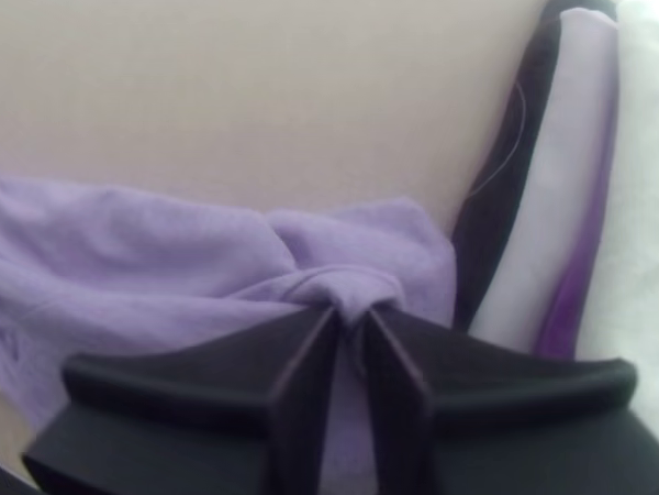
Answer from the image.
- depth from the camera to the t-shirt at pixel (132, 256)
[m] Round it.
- Estimated at 0.14 m.
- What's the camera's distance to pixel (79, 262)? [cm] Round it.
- The camera is 14 cm from pixel (79, 262).
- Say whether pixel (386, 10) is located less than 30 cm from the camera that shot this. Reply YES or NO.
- YES
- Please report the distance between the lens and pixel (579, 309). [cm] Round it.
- Pixel (579, 309) sits about 9 cm away.
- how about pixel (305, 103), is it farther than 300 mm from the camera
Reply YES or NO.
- NO
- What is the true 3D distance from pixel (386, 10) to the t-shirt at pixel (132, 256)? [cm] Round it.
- That's roughly 15 cm.
